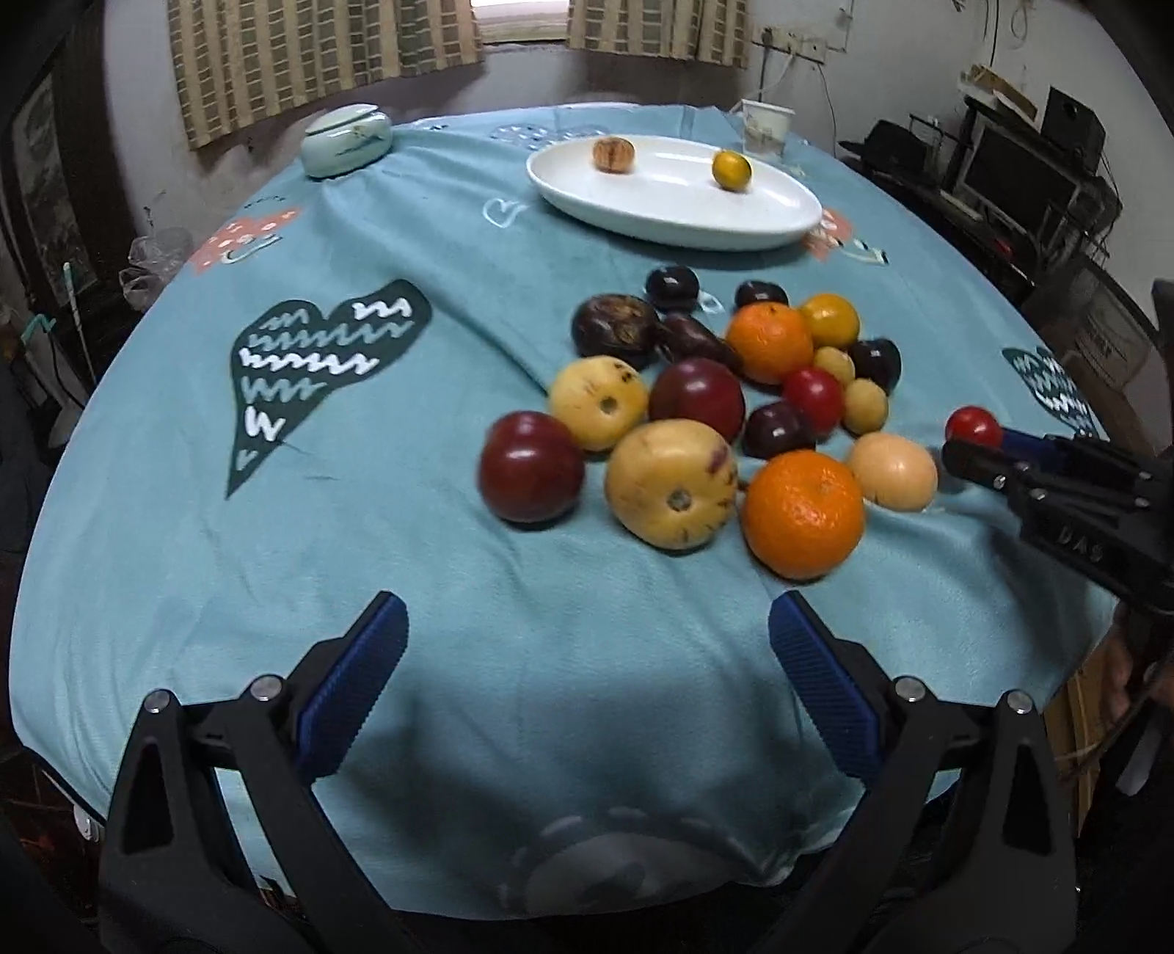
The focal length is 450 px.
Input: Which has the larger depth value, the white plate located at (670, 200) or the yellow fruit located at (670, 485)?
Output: The white plate.
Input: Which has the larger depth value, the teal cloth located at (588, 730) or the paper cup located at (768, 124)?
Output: The paper cup.
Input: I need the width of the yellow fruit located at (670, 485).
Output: 1.7 inches.
